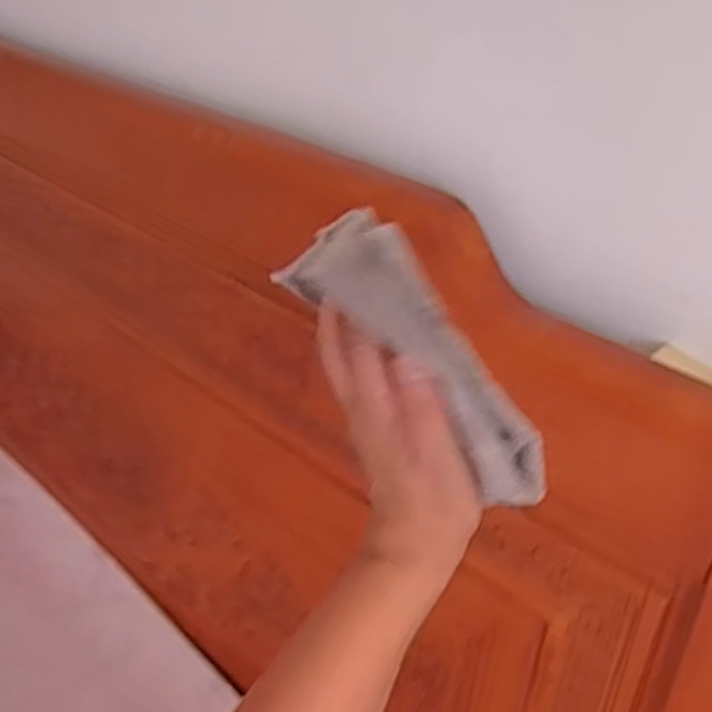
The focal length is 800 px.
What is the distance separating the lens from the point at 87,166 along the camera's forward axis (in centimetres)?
110.4

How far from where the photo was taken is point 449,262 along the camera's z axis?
568 millimetres

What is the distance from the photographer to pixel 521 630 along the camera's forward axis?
1.979ft

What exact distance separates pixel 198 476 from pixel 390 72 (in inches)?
26.34

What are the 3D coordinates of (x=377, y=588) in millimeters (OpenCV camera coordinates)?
(10, 99, 342)

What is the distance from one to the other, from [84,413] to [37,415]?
114mm

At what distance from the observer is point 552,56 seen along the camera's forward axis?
1.03 metres

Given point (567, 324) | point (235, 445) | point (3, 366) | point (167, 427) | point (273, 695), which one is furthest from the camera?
point (3, 366)

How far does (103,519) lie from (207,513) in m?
0.23

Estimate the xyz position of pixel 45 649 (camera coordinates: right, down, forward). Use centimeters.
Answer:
(-37.1, 35.2, 100.0)

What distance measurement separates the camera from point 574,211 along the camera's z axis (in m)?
1.05

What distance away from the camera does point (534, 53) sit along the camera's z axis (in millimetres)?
1038

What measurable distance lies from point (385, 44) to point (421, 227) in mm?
693

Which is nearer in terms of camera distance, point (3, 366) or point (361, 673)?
point (361, 673)

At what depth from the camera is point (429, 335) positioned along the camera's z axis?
323 millimetres

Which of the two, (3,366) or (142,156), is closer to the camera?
(142,156)

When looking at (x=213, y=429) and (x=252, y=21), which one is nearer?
(x=213, y=429)

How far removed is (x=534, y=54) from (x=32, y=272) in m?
0.72

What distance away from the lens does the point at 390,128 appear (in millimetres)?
1212

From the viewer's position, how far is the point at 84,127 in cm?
111.1

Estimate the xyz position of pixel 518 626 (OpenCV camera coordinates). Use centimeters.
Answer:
(12.4, 20.5, 60.2)

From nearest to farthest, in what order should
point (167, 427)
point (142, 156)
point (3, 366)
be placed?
point (167, 427) → point (142, 156) → point (3, 366)

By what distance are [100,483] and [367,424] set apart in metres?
0.80
